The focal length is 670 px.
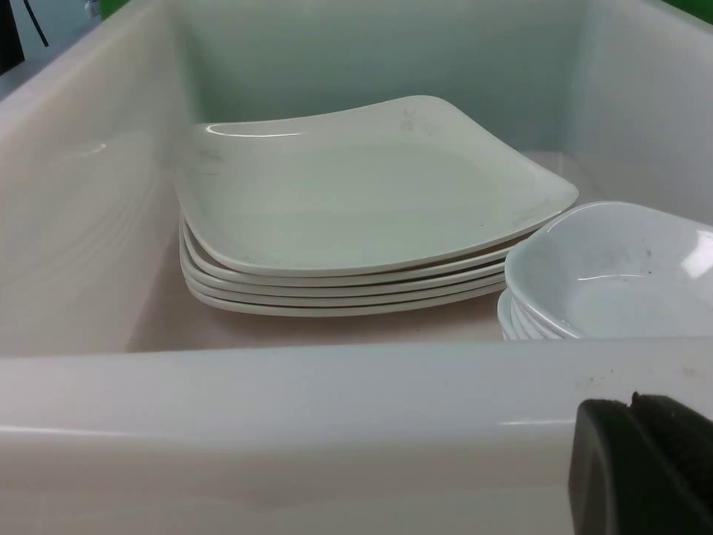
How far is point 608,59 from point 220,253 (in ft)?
1.12

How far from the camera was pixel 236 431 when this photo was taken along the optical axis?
0.448 ft

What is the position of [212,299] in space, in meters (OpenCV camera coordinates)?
(-0.080, 0.018, 0.376)

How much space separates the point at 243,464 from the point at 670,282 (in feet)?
0.88

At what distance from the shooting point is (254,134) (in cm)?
52.6

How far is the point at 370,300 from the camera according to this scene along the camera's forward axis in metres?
0.37

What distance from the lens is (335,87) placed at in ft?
1.94

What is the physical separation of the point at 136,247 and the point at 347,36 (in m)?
0.27

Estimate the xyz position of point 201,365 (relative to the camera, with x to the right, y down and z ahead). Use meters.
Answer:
(-0.034, 0.021, 0.148)

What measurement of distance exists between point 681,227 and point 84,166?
30.9cm

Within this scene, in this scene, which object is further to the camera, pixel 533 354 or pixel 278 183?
pixel 278 183

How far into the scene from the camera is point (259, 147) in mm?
518

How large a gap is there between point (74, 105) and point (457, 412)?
11.46 inches

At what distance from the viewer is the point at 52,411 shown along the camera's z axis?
141 mm

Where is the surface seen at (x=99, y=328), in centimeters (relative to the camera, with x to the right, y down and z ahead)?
(-13.4, 3.2, 35.6)

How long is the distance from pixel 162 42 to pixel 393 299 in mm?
281

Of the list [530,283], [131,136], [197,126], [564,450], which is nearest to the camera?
[564,450]

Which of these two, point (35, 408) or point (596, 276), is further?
point (596, 276)

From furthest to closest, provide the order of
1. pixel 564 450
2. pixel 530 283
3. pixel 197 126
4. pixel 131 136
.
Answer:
pixel 197 126, pixel 131 136, pixel 530 283, pixel 564 450

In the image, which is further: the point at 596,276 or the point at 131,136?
the point at 131,136

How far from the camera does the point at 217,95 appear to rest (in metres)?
0.60

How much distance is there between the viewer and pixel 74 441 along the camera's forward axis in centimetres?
13.8

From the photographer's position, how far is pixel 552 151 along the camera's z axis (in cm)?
61.0
